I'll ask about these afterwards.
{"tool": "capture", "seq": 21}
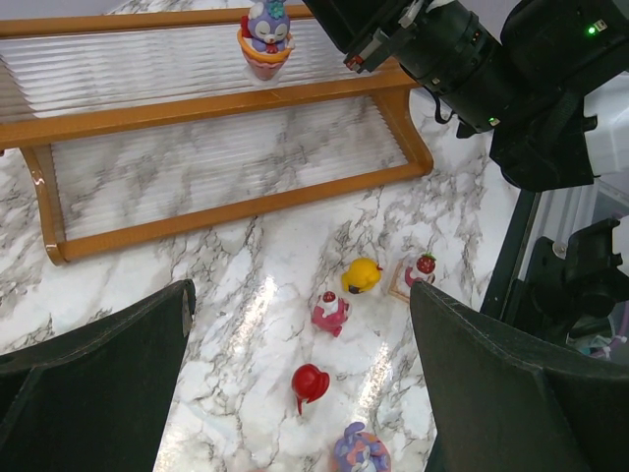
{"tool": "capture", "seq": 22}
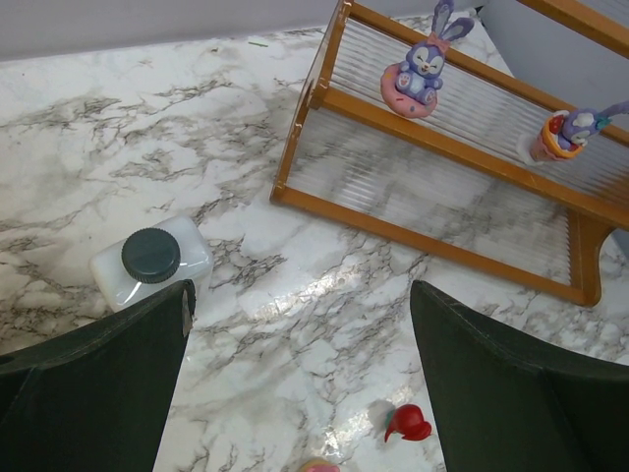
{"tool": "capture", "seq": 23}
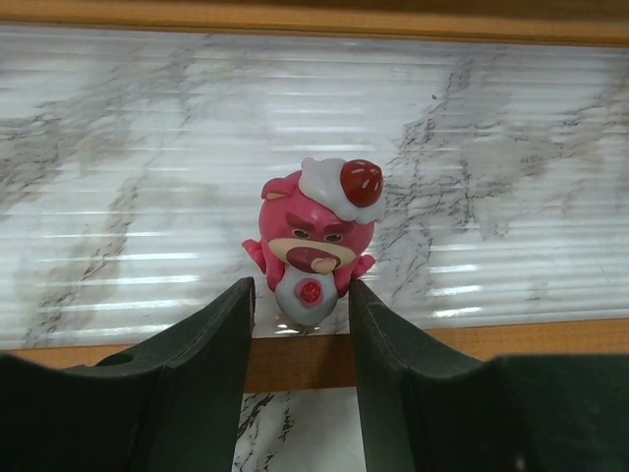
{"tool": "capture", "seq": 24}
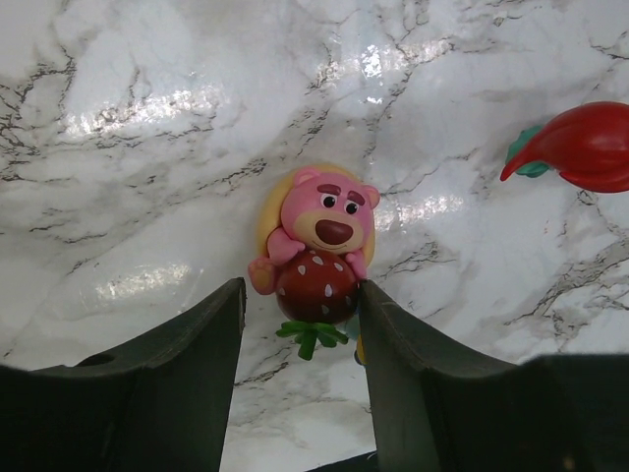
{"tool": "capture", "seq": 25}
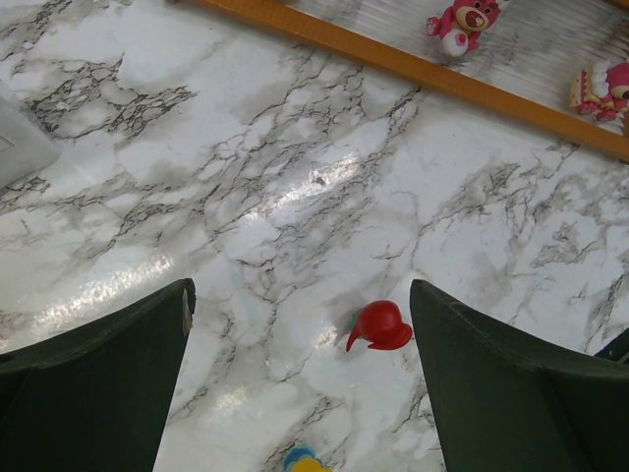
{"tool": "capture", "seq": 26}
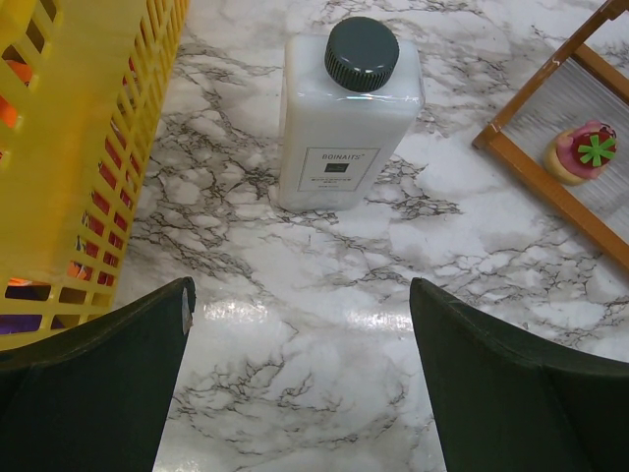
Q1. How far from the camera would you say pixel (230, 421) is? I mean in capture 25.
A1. The picture puts pixel (230, 421) at a depth of 28.4 cm.

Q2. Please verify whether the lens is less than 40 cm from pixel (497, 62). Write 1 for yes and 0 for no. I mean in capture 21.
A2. 1

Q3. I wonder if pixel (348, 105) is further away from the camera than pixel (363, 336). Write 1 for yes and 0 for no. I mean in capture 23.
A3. 1

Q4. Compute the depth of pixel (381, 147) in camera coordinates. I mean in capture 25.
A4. Along the camera's viewing axis, pixel (381, 147) is 33.9 cm out.

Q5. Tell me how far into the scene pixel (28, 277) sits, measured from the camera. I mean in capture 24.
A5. Along the camera's viewing axis, pixel (28, 277) is 16.6 cm out.

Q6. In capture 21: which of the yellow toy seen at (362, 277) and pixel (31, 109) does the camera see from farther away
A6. Comparing how far the yellow toy seen at (362, 277) and pixel (31, 109) are from the camera, the farther is the yellow toy seen at (362, 277).

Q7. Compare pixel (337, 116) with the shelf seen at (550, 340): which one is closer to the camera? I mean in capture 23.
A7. Between pixel (337, 116) and the shelf seen at (550, 340), the one more in the foreground is the shelf seen at (550, 340).

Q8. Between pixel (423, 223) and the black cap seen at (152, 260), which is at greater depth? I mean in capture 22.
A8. Seen from the camera, of pixel (423, 223) and the black cap seen at (152, 260) the further one is pixel (423, 223).

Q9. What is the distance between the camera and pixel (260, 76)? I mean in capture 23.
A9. Relative to the camera, pixel (260, 76) sits at a depth of 20.3 cm.

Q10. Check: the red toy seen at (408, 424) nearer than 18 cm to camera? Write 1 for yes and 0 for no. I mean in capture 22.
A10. 0

